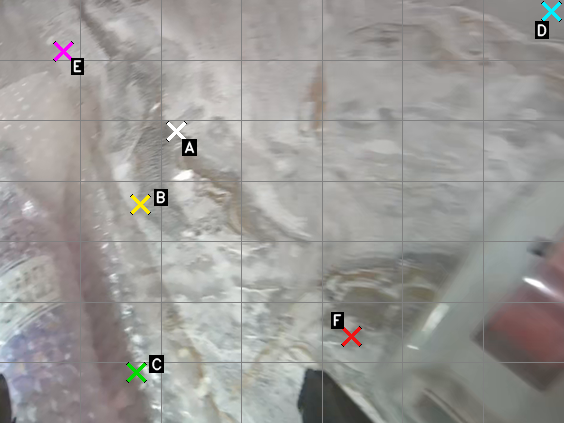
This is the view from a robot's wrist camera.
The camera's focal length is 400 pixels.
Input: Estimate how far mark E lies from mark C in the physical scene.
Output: approximately 11 inches
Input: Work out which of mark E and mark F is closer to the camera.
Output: mark F
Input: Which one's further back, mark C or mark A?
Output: mark A
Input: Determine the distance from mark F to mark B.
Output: approximately 6 inches
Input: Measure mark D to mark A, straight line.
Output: approximately 9 inches
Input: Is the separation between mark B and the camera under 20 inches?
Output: yes
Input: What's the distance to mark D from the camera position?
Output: approximately 10 inches
